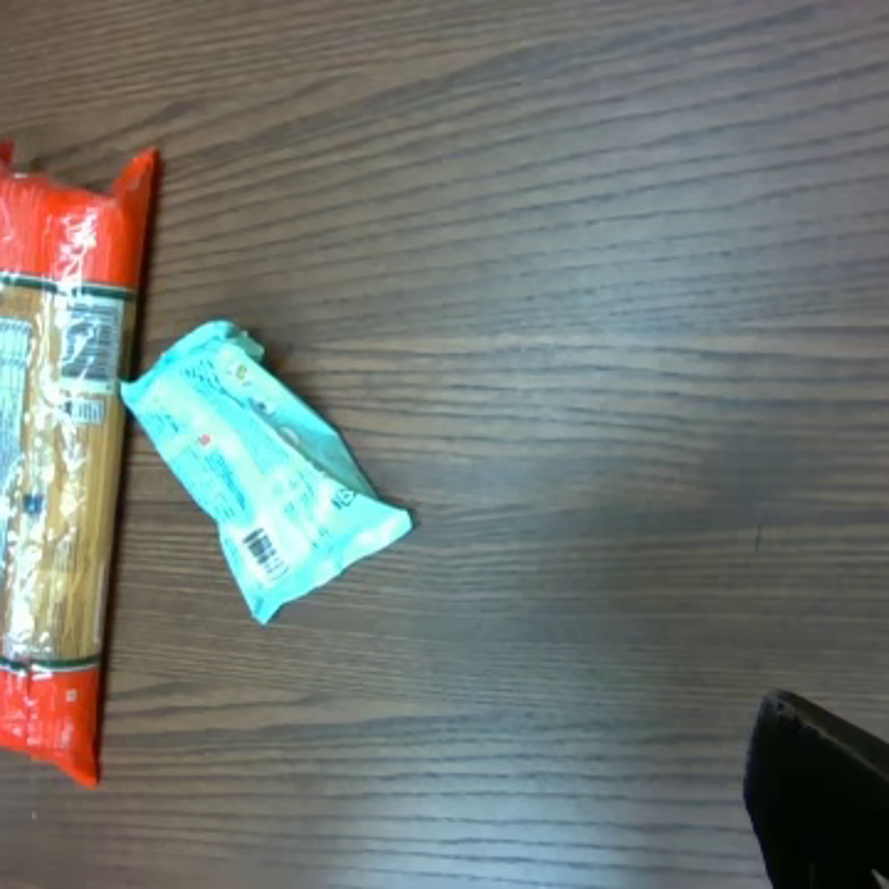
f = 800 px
The gripper tips — how far from the packet at x=260, y=465 in inches? A rough figure will do. Reply in plain English.
Answer:
From the fingertips, the distance to the packet at x=260, y=465 comes to 10 inches.
